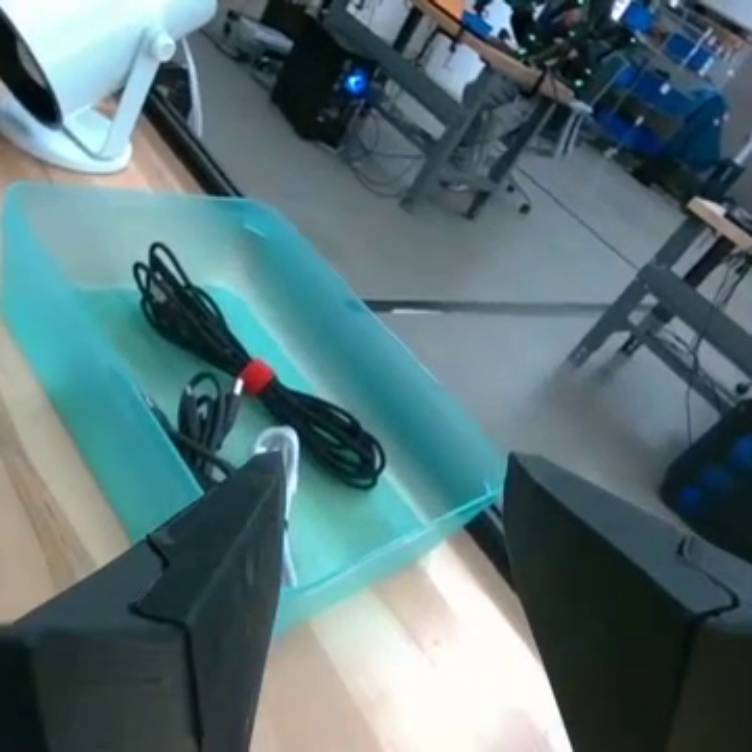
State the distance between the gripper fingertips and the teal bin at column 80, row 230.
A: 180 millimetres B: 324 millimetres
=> B
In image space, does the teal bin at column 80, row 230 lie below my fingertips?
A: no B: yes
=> A
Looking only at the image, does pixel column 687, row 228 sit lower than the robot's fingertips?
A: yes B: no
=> B
